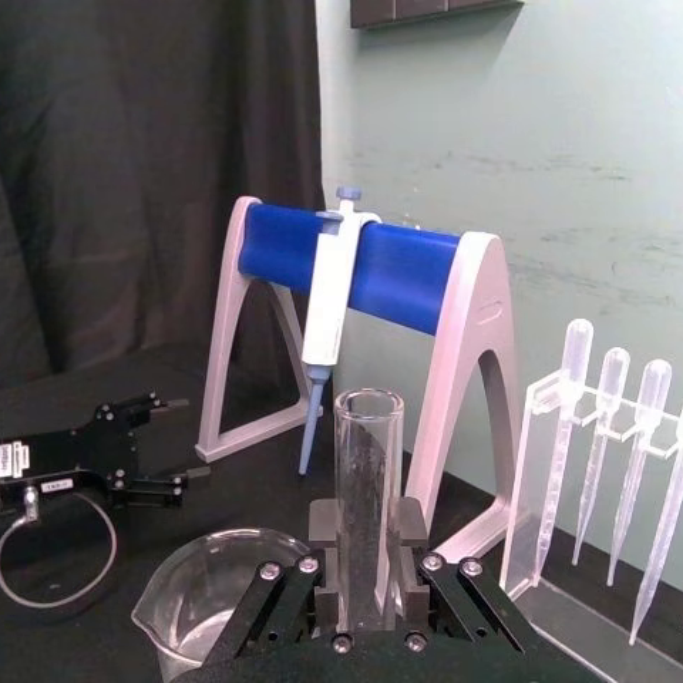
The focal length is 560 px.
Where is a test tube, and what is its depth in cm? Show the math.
Pixel: (362, 404)
Edge pixels: (339, 510), (393, 510)
Apparent span = 393 − 339 = 54 px
Real span ≈ 1.4 cm
Distance = focal length × real span ÷ apparent span = 560 × 1.4 ÷ 54 = 14.5 cm
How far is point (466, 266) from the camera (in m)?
0.360
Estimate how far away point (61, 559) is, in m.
0.478
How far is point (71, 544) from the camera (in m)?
0.494
